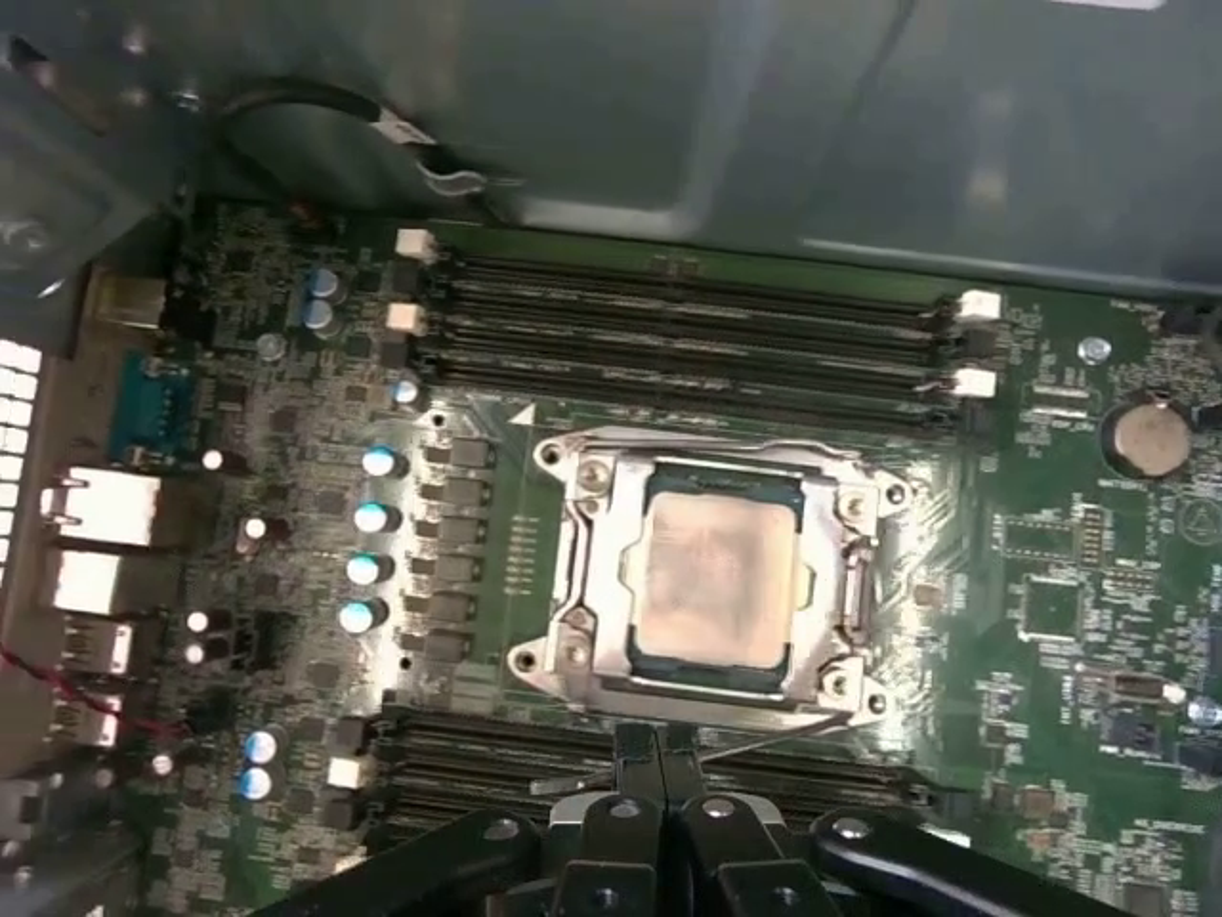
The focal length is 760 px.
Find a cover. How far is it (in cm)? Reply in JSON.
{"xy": [842, 572], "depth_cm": 19.8}
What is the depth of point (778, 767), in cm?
19.7
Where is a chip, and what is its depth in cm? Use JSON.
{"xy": [713, 572], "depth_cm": 19.6}
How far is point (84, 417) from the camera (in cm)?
18.6
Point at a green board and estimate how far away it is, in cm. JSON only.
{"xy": [1070, 631], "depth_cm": 20.2}
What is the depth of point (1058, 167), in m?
0.155
